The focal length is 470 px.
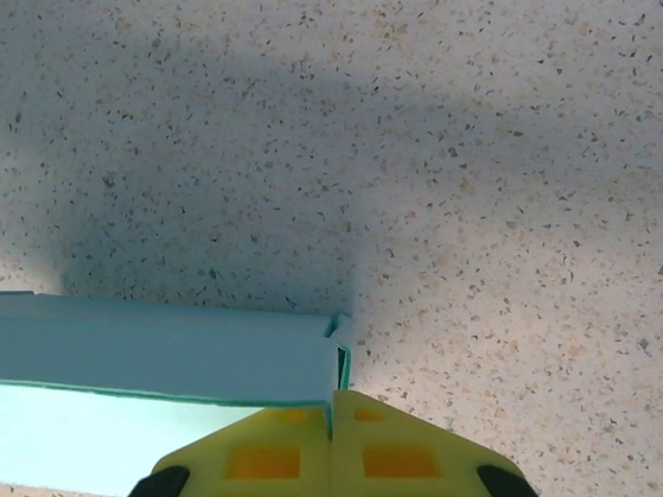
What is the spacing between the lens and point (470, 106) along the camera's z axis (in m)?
0.203

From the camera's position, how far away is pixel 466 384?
20.3cm

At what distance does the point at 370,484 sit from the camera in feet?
0.201

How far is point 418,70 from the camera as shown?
0.678 ft

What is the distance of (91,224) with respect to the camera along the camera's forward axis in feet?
0.761

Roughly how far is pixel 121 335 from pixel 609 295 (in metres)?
0.187

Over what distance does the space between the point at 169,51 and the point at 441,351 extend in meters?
0.193

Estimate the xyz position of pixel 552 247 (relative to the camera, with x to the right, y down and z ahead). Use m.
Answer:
(0.094, -0.001, 0.198)

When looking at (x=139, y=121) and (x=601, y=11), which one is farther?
(x=139, y=121)

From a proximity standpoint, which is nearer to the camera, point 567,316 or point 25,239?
point 567,316

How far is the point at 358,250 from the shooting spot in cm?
21.1

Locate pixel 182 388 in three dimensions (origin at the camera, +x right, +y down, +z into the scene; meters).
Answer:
(-0.027, 0.025, 0.083)

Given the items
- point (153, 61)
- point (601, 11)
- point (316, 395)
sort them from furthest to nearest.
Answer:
point (153, 61) > point (601, 11) > point (316, 395)

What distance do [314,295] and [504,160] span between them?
10.3cm

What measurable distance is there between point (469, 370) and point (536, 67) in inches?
5.29

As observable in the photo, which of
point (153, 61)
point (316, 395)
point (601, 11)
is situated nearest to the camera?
point (316, 395)

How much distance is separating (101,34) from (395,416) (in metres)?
0.242

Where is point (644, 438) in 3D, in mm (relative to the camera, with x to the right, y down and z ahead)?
(129, 78, 192)

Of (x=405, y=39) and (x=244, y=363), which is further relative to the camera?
(x=405, y=39)

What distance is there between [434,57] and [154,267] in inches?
6.46

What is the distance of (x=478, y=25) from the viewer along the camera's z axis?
0.203 meters

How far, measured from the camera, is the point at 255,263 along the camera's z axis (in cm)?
21.8

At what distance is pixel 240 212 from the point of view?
220mm
